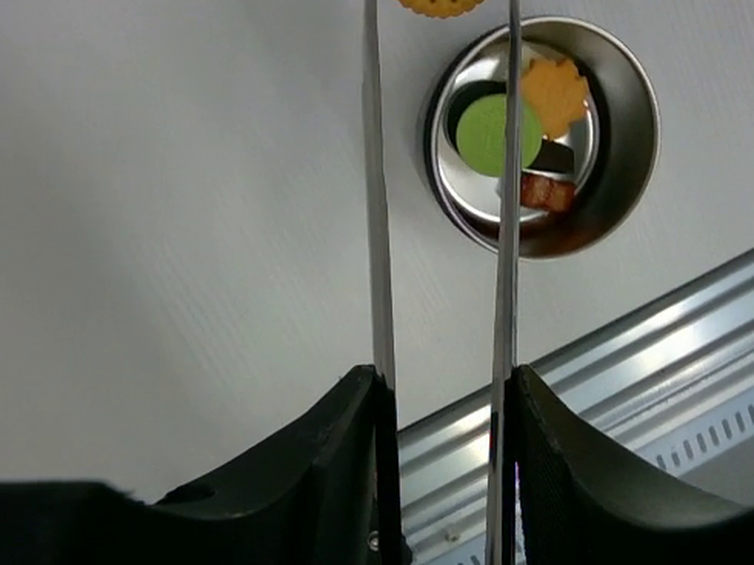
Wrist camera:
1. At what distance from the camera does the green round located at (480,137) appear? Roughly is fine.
32 centimetres
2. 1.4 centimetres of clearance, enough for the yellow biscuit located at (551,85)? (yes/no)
no
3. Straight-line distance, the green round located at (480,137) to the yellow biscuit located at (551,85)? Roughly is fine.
4 centimetres
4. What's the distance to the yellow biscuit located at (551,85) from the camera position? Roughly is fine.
31 centimetres
